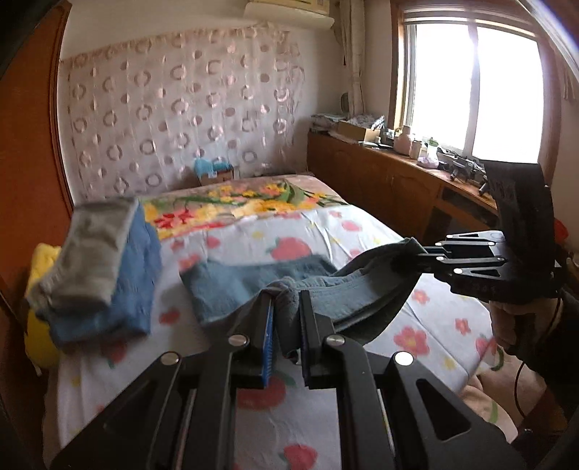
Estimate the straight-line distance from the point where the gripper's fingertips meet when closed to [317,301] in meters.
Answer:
0.029

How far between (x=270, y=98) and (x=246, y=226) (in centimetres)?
183.5

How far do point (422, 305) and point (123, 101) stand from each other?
86.66 inches

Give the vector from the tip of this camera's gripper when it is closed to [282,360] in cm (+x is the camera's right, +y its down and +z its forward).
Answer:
(-0.7, 10.2, 9.7)

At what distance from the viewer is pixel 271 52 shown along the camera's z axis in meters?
1.506

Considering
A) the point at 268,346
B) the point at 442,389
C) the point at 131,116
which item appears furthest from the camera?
the point at 131,116

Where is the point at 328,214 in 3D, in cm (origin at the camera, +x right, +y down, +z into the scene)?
(9.8, -6.2, 53.0)

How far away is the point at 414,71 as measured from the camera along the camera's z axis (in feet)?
4.309

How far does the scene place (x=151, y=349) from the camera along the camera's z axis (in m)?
0.215

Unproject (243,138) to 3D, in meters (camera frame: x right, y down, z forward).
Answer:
(-0.415, -0.954, 1.903)

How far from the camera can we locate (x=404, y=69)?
135.7cm

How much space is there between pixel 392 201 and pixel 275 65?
1.609m

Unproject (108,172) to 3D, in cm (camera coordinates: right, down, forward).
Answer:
(-160.1, -60.2, 142.8)

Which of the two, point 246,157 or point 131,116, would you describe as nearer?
point 131,116

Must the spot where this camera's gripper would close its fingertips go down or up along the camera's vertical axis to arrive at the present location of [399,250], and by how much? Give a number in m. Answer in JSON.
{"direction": "up", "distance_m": 0.026}

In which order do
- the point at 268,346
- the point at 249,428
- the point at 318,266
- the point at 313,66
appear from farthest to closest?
the point at 313,66, the point at 318,266, the point at 249,428, the point at 268,346

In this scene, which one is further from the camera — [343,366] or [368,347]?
[368,347]

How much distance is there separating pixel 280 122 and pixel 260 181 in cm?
90.7

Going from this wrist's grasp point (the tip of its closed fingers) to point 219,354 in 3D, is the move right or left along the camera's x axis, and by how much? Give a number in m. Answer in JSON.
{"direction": "left", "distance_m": 0.024}

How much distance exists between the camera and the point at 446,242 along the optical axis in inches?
7.51

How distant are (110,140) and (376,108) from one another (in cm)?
243.6

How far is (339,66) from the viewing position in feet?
6.025

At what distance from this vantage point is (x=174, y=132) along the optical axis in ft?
5.203

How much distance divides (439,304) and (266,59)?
2.197 metres

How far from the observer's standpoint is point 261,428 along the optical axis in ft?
0.515

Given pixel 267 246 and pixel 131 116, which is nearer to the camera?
pixel 267 246

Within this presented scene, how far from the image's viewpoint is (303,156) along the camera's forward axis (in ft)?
7.396
